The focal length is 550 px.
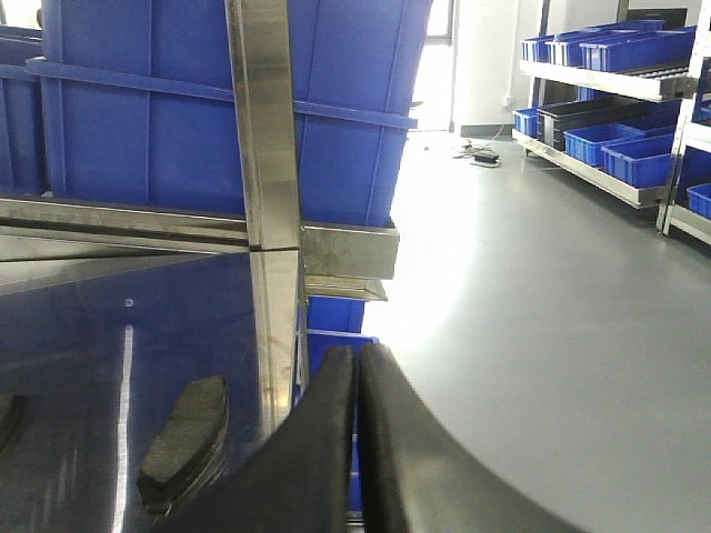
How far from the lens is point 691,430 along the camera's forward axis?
164.4 cm

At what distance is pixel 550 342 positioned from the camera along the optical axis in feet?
6.88

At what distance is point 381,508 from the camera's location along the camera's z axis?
69 mm

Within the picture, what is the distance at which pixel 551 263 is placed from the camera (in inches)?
108.20

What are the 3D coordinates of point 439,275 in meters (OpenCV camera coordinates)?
(0.406, 0.125, 2.645)

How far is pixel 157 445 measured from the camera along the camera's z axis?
335 mm

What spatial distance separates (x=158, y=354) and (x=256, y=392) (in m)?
0.10

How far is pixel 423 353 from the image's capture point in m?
2.04

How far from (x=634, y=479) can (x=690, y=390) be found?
518 mm

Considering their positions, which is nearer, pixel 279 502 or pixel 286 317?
pixel 279 502

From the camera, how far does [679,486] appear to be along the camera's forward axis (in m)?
1.45

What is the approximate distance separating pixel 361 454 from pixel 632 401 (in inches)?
76.85

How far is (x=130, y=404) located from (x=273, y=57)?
37.6 cm

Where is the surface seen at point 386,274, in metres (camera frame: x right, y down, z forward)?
(0.043, 0.034, 0.758)

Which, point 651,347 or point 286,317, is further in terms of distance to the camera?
point 651,347

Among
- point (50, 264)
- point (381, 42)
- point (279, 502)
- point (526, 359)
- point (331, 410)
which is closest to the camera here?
point (279, 502)

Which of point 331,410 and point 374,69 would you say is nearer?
point 331,410

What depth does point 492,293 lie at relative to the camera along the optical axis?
8.102 ft

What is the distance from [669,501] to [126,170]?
4.900 feet

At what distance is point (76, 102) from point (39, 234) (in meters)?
0.17

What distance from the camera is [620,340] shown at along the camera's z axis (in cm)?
210.3

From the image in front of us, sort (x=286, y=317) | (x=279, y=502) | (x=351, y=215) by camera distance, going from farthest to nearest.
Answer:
(x=351, y=215), (x=286, y=317), (x=279, y=502)

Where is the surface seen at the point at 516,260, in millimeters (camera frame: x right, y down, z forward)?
(814, 53, 2786)
